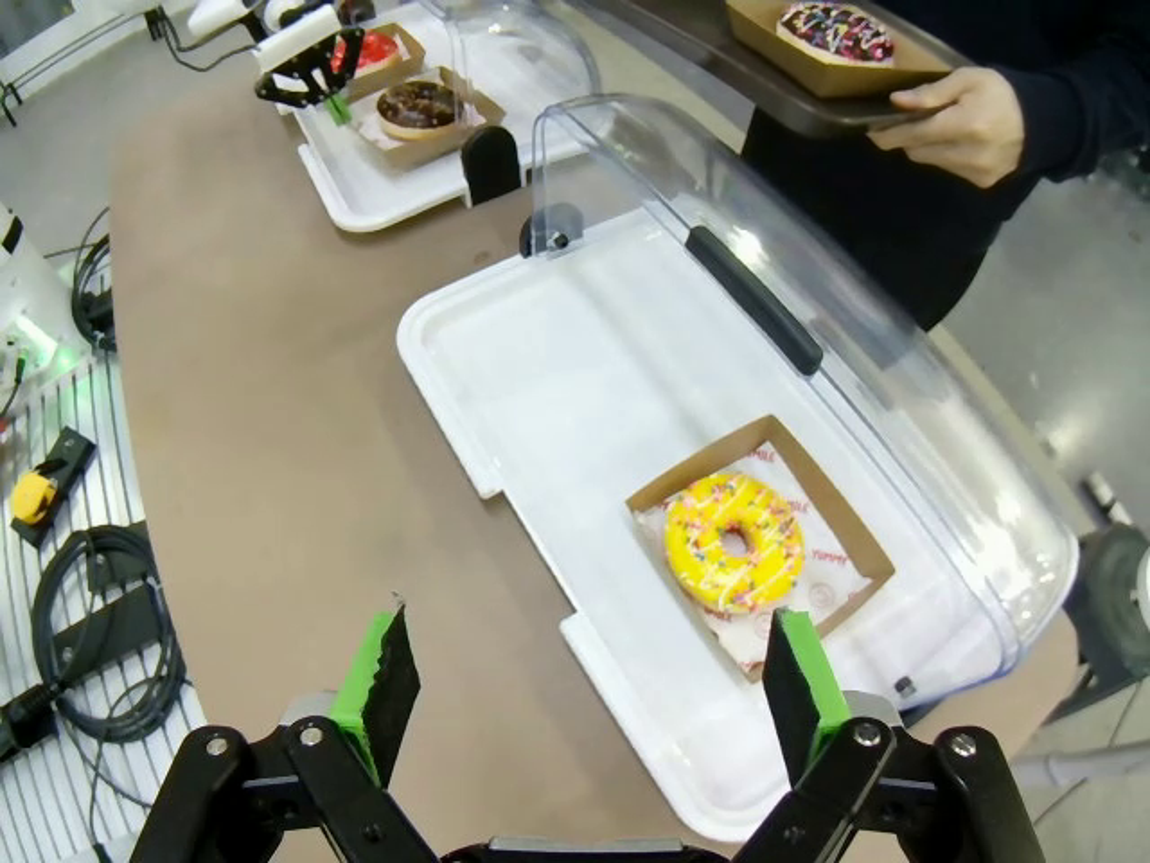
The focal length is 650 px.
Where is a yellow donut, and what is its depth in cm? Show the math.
Pixel: (721, 504)
Edge pixels: (703, 478), (762, 605)
Span in the image = √((762 − 703)² + (605 − 478)²) = 140 px
Physical span ≈ 9.1 cm
Distance from the camera = focal length × physical span / span in the image = 650 × 9.1 / 140 = 42.2 cm
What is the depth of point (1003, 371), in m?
1.623
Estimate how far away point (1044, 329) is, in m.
1.689
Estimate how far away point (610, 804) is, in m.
0.361
